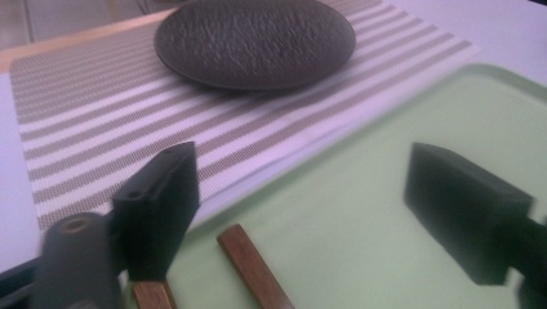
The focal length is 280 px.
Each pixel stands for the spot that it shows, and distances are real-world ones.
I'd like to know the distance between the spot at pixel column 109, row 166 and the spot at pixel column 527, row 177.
0.303 m
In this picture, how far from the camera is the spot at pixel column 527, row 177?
0.201 m
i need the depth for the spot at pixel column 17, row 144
0.213 m
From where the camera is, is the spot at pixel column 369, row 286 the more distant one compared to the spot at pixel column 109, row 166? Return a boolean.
False
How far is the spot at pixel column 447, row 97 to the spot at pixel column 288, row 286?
0.226 m
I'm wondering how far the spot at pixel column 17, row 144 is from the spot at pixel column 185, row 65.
0.144 m
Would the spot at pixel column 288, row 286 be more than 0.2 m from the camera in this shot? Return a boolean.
False
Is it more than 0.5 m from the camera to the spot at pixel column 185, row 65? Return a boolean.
False
